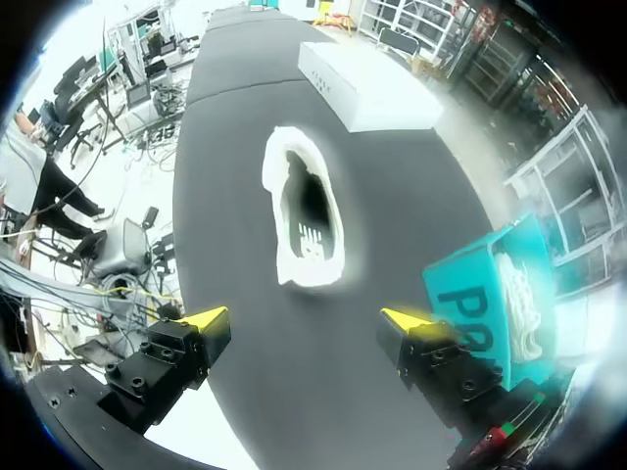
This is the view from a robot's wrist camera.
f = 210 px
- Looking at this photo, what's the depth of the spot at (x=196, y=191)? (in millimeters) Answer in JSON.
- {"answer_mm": 342}
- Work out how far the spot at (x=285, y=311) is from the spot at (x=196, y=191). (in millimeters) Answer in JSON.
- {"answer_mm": 267}
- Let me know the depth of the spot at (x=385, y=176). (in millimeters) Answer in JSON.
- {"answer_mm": 388}
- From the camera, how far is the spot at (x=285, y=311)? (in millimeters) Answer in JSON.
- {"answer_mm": 290}
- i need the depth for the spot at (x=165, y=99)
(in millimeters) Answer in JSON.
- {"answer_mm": 1321}
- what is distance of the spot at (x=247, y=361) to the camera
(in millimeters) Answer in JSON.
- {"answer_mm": 259}
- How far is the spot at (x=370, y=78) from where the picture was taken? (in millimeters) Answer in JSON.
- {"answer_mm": 371}
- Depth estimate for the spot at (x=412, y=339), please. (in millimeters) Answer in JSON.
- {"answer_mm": 65}
